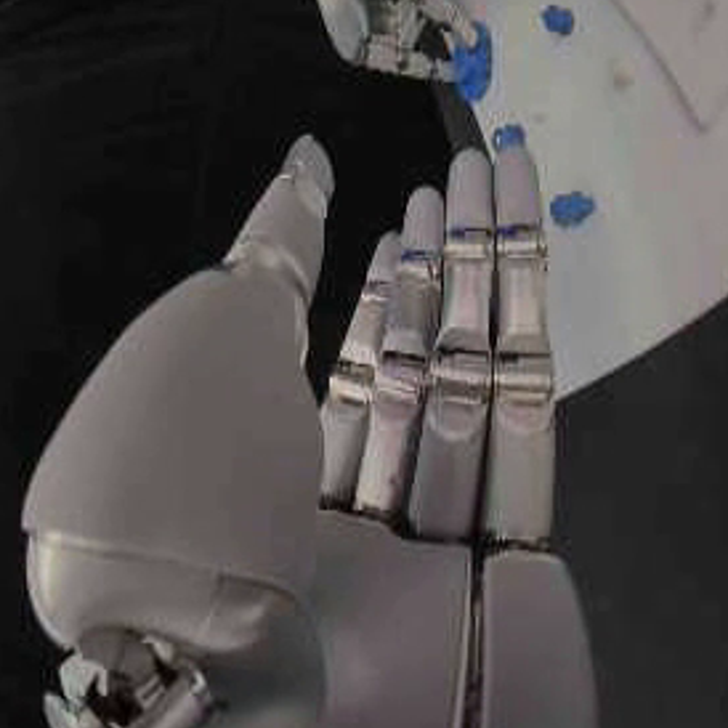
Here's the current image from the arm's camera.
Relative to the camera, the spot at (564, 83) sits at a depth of 19.4 centimetres.
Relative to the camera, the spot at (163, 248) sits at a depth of 67.6 centimetres.
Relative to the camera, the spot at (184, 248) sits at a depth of 68.4 centimetres.
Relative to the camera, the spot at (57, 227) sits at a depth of 63.6 centimetres.
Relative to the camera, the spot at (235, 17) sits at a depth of 91.1 centimetres.
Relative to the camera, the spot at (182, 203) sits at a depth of 70.9 centimetres.
